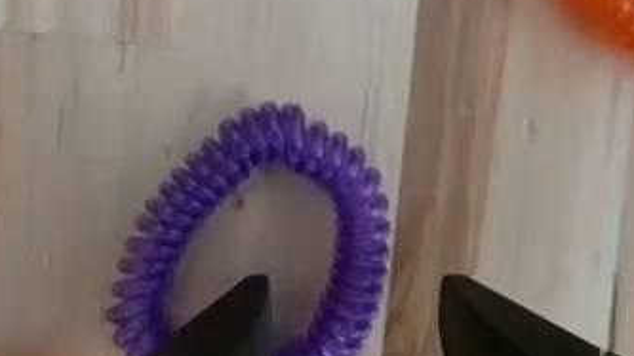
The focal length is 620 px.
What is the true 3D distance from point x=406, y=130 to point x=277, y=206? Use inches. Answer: 1
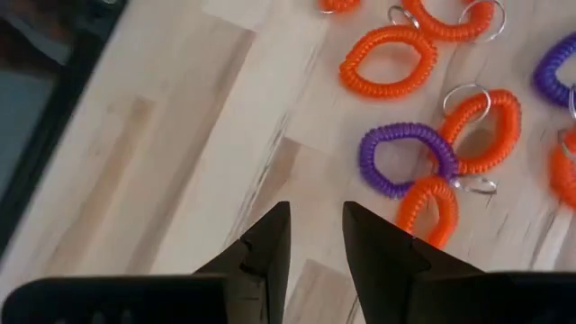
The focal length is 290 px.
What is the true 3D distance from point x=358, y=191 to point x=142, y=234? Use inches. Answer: 6
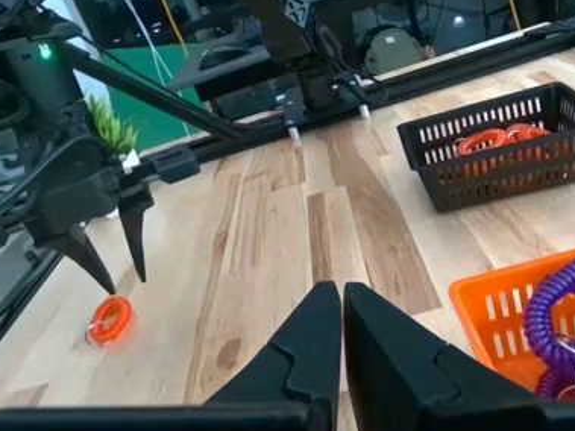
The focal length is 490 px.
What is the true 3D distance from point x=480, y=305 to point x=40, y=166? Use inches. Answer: 11
